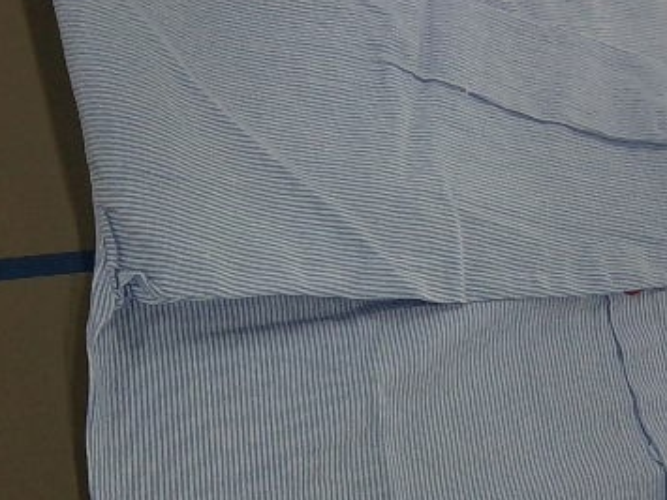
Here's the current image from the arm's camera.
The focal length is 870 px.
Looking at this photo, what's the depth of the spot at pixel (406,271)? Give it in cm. 41 cm
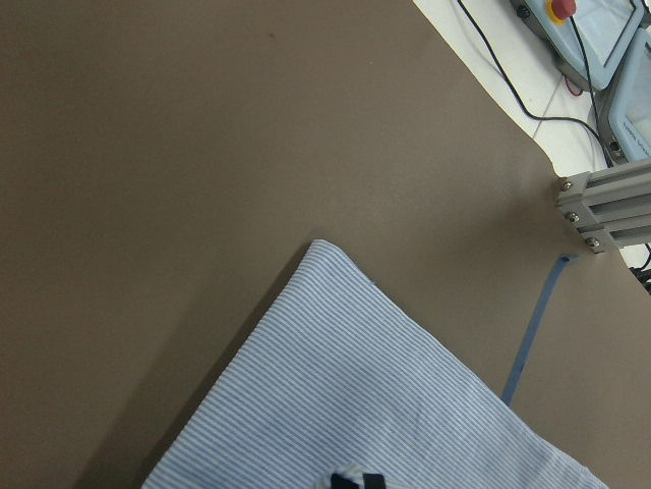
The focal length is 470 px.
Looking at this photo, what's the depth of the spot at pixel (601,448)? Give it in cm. 38 cm
